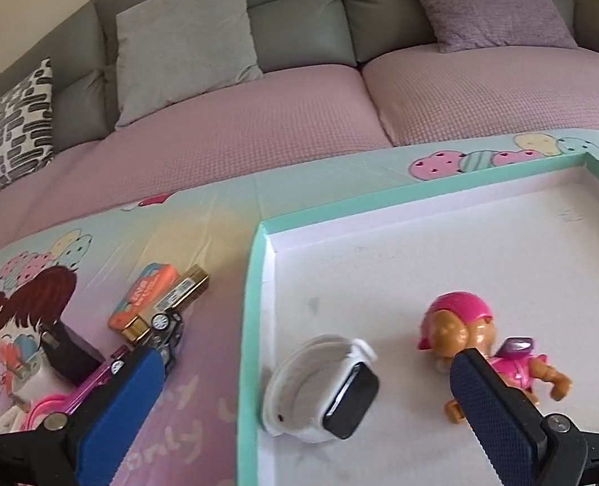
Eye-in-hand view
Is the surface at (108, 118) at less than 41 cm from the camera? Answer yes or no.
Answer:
No.
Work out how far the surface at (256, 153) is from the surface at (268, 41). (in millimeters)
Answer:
530 mm.
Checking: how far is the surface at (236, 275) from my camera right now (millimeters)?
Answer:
266 mm.
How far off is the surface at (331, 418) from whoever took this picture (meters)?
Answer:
0.14 m.
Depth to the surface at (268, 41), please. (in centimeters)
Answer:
78 cm.
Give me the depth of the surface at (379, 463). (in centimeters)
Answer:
14 cm.
